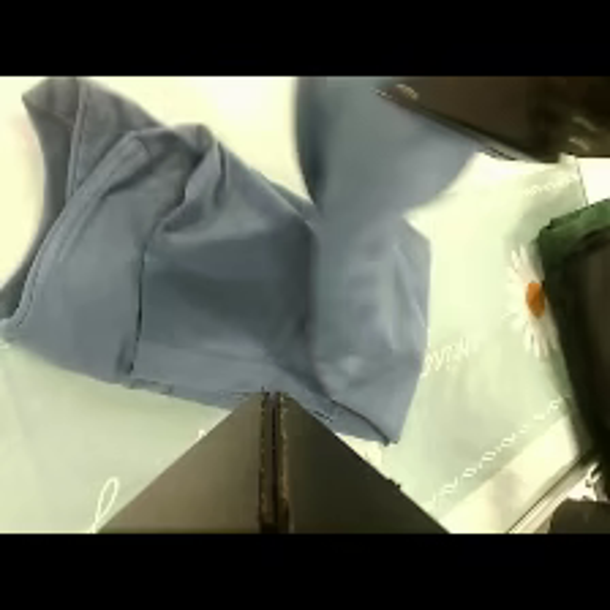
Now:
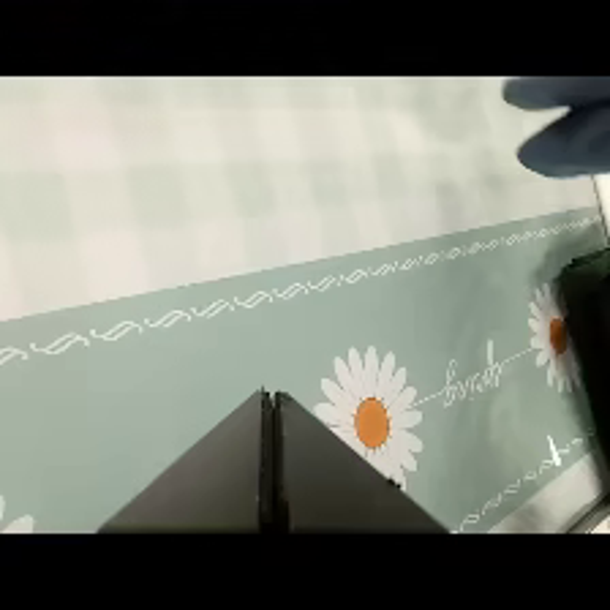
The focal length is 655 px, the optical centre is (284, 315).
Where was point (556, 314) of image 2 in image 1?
[534, 277]
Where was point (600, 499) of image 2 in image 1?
[576, 461]
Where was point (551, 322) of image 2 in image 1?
[528, 285]
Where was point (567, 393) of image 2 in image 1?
[545, 357]
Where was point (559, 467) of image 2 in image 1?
[537, 430]
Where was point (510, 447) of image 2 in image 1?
[487, 415]
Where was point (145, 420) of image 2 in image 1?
[110, 408]
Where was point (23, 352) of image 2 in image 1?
out of view
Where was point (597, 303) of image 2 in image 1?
[574, 265]
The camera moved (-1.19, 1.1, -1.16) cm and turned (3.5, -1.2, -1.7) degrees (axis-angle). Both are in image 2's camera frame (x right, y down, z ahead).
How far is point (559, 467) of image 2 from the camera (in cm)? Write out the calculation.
Same point in image 1: (537, 430)
Lens distortion: small
Corrected for the turn = (537, 430) rotated by (-3.5, 1.2, 1.7) degrees = (552, 481)
Shift in y = 481 − 467 = 14 px
Pixels from centre = 481 − 315 = 166 px
Depth = (focal length × move down − pixels from centre × move ahead) ÷ shift = (655 × 1.1 − 166 × (-1.16)) ÷ 14 = (720.5 − (-192.56)) ÷ 14 = 913.06 ÷ 14 = 65.2 cm
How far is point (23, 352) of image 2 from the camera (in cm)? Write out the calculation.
Same point in image 1: out of view, so can't triangulate
Depth by eye ≈ 33.9 cm
